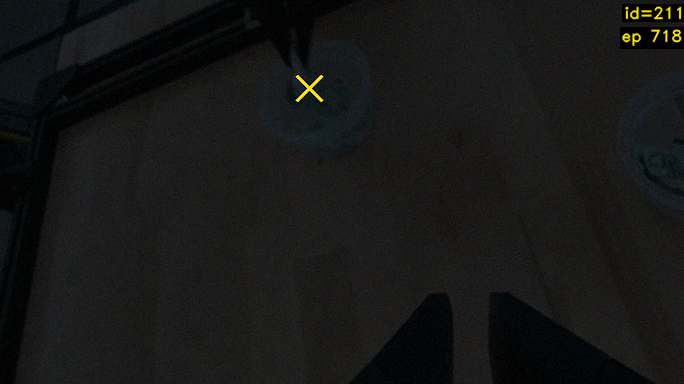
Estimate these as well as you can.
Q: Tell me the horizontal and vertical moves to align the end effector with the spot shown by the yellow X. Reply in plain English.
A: I'd say 10.3 cm to the left and 0.2 cm up.
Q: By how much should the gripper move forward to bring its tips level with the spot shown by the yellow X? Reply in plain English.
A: Around 37.4 cm to go.
